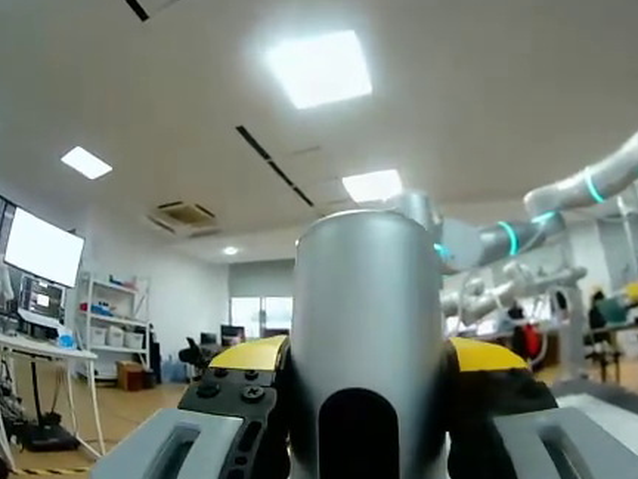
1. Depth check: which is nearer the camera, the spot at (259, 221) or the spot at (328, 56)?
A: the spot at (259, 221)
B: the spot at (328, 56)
B
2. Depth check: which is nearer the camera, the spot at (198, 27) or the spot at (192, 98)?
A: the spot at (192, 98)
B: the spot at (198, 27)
B
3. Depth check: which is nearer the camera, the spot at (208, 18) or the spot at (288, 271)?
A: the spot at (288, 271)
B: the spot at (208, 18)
B
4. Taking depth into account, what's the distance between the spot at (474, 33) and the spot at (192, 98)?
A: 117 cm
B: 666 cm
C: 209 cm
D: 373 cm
C
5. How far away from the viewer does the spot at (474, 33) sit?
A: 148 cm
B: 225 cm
A
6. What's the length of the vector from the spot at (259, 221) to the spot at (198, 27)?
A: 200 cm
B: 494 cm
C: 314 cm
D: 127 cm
C
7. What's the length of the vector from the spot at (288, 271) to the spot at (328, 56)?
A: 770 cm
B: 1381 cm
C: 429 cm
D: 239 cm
C
